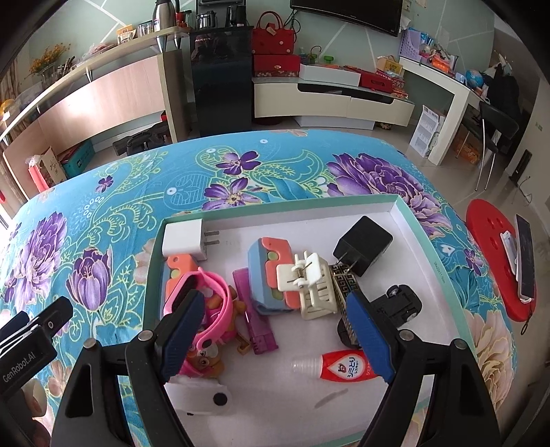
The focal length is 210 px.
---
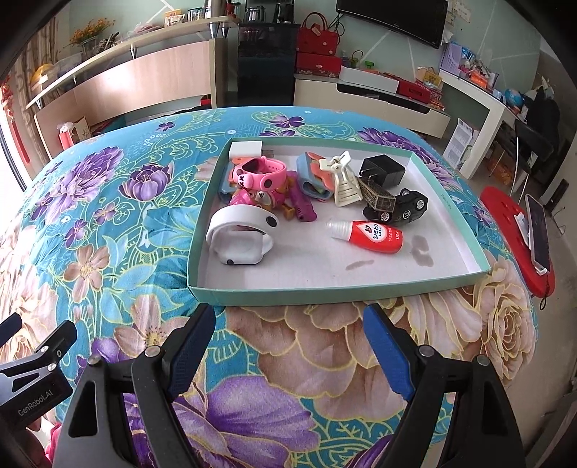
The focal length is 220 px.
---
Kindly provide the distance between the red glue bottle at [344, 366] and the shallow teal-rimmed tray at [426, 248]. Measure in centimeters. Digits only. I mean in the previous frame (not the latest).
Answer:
16.2
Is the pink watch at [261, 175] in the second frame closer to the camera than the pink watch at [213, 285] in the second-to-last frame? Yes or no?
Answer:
No
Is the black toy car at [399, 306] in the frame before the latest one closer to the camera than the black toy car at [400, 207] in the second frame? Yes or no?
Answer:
Yes
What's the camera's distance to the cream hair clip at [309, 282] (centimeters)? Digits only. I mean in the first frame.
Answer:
14.7
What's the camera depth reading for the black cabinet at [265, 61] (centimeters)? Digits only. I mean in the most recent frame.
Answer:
88.8
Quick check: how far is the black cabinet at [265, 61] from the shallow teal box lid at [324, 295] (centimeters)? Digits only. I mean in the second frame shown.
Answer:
129.2
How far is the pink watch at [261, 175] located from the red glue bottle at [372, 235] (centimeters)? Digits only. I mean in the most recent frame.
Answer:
11.2
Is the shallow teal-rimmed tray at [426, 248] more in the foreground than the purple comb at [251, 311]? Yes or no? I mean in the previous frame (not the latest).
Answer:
No
